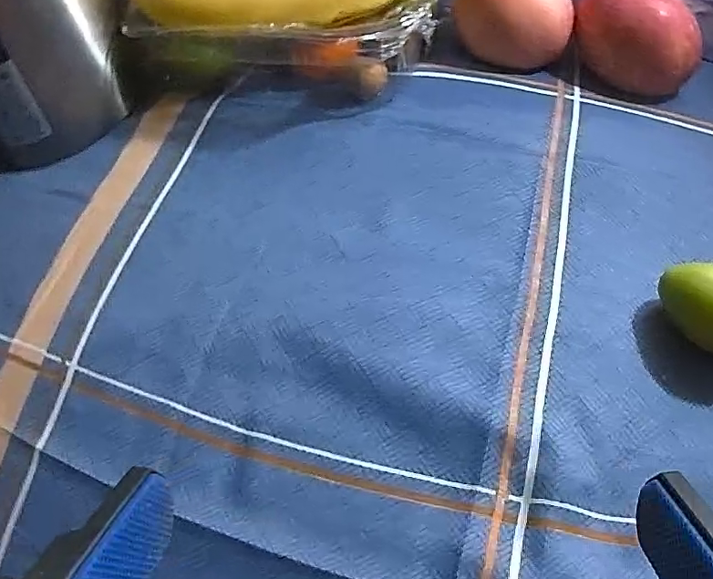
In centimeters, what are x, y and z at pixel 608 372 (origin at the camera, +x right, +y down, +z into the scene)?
(9.9, 3.3, 20.3)

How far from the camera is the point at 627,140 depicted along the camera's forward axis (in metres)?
0.27

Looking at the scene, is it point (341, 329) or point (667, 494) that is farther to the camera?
point (341, 329)

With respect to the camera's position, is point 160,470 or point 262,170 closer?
point 160,470

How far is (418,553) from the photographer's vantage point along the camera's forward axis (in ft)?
0.58

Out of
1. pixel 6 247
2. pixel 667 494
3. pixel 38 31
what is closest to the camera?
pixel 667 494

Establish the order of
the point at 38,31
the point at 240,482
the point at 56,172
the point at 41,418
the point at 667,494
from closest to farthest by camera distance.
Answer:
the point at 667,494, the point at 240,482, the point at 41,418, the point at 38,31, the point at 56,172

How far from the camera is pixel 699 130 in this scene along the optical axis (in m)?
0.27

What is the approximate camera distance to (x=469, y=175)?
0.26 m

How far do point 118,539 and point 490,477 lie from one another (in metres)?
0.14

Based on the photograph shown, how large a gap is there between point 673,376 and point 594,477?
5.6 cm

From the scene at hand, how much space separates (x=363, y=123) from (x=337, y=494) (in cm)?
18.8

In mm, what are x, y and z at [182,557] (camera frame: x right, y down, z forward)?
(-65, 97, 181)

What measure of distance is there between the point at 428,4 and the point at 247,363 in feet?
0.63

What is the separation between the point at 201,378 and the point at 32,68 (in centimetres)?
20.0

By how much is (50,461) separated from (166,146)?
0.586 ft

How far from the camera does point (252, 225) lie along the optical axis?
25.8 centimetres

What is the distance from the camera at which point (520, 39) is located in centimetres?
27.9

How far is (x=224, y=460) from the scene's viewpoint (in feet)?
0.66

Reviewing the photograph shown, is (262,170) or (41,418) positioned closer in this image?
(41,418)

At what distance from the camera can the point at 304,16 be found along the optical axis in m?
0.26

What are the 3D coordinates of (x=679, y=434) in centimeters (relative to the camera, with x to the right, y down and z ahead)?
(12.4, 5.6, 18.5)

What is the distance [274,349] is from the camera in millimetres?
223
